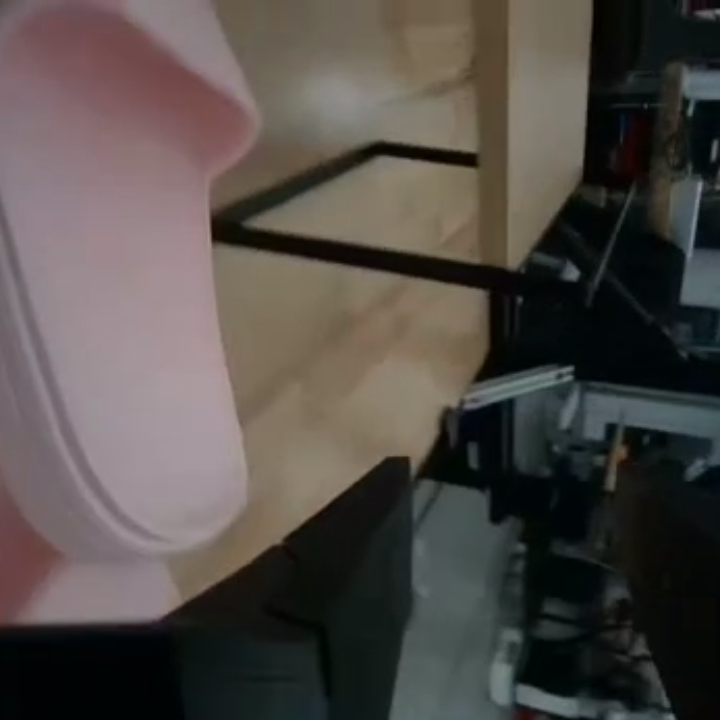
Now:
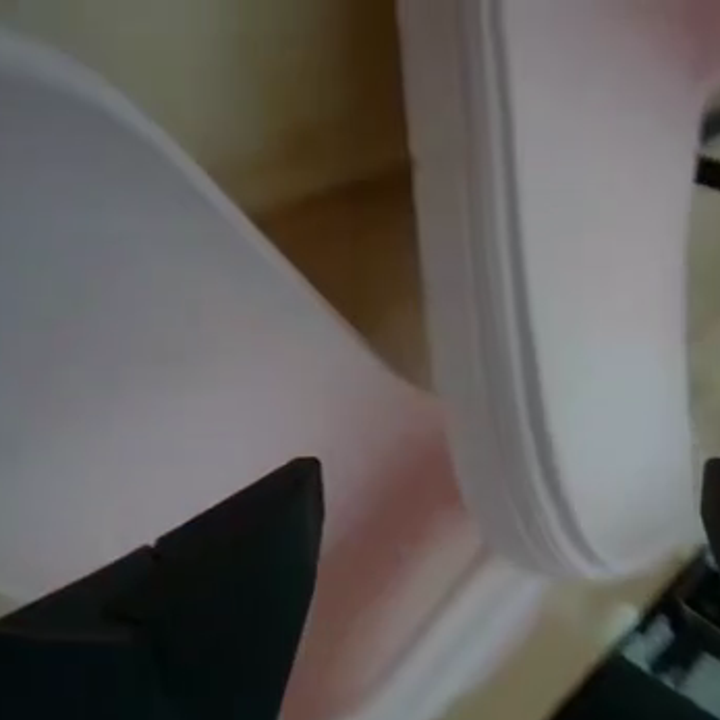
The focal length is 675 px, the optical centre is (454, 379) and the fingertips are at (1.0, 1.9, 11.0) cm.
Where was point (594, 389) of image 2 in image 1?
[132, 402]
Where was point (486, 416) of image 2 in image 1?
[26, 435]
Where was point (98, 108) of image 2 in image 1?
out of view
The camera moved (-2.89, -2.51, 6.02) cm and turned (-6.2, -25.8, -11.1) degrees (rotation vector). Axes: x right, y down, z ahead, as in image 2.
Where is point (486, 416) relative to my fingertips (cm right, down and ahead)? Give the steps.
Match in image 1: (26, 435)
Lens distortion: small
With the camera's turn undone = (26, 435) rotated by (6.2, 25.8, 11.1) degrees = (379, 314)
Shift in x = 379 − 486 = -107 px
Pixels from centre = 379 − 454 = -75 px
Depth = (focal length × move right − pixels from centre × move ahead) / shift = (675 × (-2.89) − (-75) × 6.02) / (-107) = (-1950.75 − (-451.5)) / (-107) = -1499.25 / (-107) = 14.0 cm
Right of the camera = (x − centre x) × depth / focal length = (486 − 454) × 14.0 / 675 = 0.7 cm
Down from the camera = (y − centre y) × depth / focal length = (416 − 379) × 14.0 / 675 = 0.8 cm
Offset = (right, down, depth) − fingertips = (0.7, 0.8, 14.0) − (1.0, 1.9, 11.0) = (-0.3, -1.1, 3.0) cm
Between the fingers? no
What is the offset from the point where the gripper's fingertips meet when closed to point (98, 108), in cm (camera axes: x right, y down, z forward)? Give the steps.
Match in image 1: out of view, so can't triangulate
Depth ≈ 11.5 cm
Right of the camera = (x − centre x) × depth / focal length = (98 − 454) × 11.5 / 675 = -6.1 cm
Down from the camera = (y − centre y) × depth / focal length = (108 − 379) × 11.5 / 675 = -4.6 cm
Offset = (right, down, depth) − fingertips = (-6.1, -4.6, 11.5) − (1.0, 1.9, 11.0) = (-7.1, -6.5, 0.5) cm
Between the fingers? no
